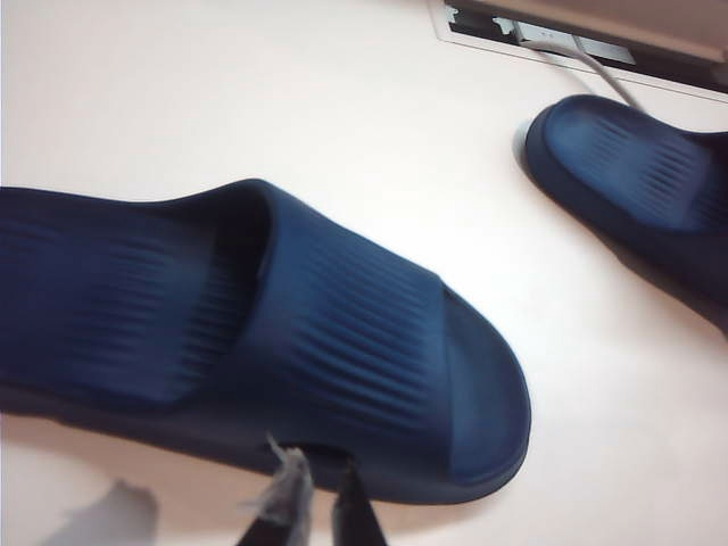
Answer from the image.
1. What is the depth separation between pixel column 529, row 259 and pixel column 499, row 60, the farther of the two (inches)?
4.7 inches.
2. Is pixel column 610, row 391 nearer to the point the photo was taken from than pixel column 261, row 465?
Nope.
3. closest to cam between pixel column 27, row 134 and pixel column 18, row 246?
Pixel column 18, row 246.
4. Can you tell how far pixel column 464, row 296 is from the camera (inches)?
11.8 inches.
5. Not the pixel distance, the real one: how far is pixel column 27, row 134 from pixel column 18, row 246 (inches)?
3.8 inches.
6. how far is pixel column 610, row 391 from pixel column 261, row 465 in real life
Give it in inches.
7.9 inches.
7. How far is pixel column 464, row 296 to pixel column 499, row 60 (inches)?
10.1 inches.
